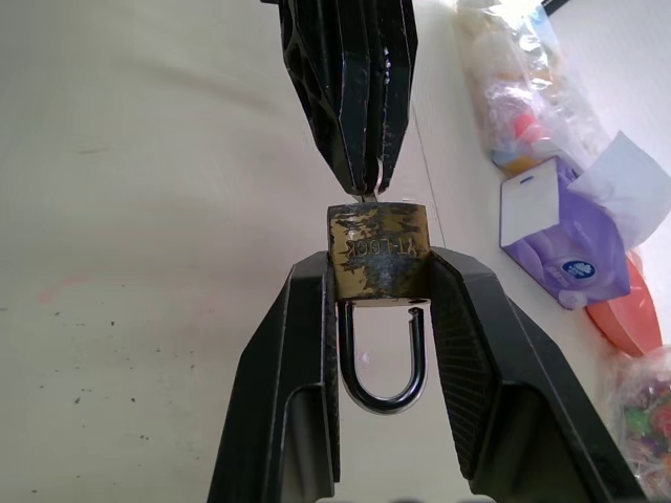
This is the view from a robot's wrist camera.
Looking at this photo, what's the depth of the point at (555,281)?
363 millimetres
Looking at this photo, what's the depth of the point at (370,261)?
95 millimetres
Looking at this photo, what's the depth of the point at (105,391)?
146 millimetres
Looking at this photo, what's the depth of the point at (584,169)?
349 millimetres
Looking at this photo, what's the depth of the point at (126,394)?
149 millimetres
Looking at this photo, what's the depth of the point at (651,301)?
473 millimetres
